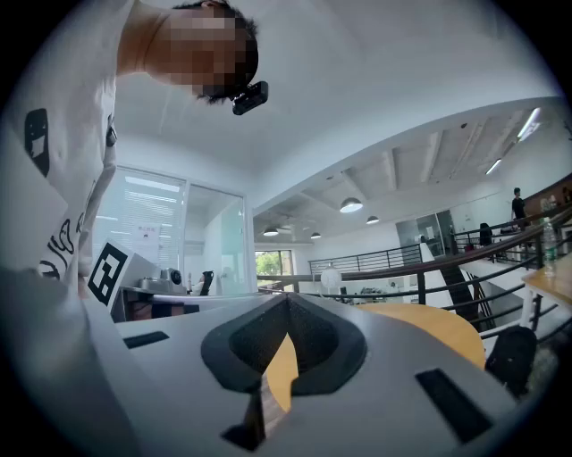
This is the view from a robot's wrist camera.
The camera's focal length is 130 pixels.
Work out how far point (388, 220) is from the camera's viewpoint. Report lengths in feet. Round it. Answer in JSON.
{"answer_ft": 15}
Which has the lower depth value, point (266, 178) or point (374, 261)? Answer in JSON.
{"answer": "point (266, 178)"}
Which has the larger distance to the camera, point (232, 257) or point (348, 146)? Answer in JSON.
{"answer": "point (232, 257)"}
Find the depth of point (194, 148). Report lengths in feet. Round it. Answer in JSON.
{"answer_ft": 6}
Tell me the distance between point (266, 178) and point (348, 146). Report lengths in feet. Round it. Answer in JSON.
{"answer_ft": 5}
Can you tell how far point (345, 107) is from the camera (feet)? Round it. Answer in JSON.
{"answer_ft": 4}
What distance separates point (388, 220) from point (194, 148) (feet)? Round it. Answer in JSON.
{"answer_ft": 20}
